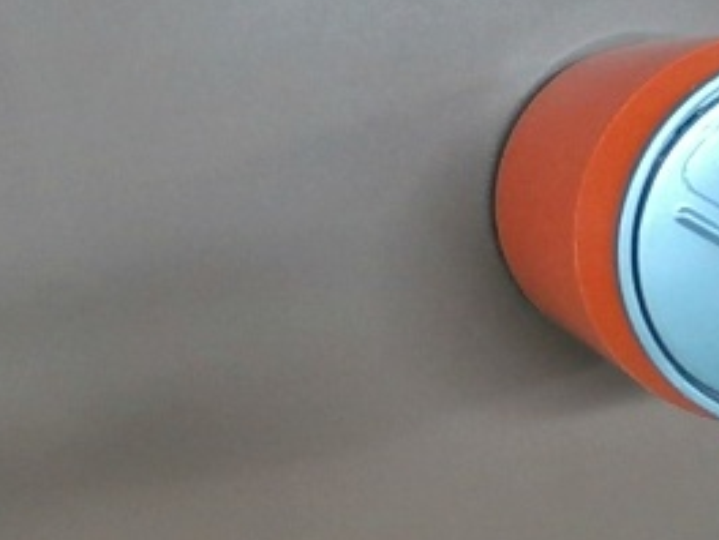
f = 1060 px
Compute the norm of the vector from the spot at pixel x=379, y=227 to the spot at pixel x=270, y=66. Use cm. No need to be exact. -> 11 cm
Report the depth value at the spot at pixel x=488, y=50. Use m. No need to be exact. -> 0.62 m
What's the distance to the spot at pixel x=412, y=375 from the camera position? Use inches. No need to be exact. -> 26 in
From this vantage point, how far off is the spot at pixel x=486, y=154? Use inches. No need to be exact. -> 25 in
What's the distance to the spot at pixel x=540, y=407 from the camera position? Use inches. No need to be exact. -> 26 in
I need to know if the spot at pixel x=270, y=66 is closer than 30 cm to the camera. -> no
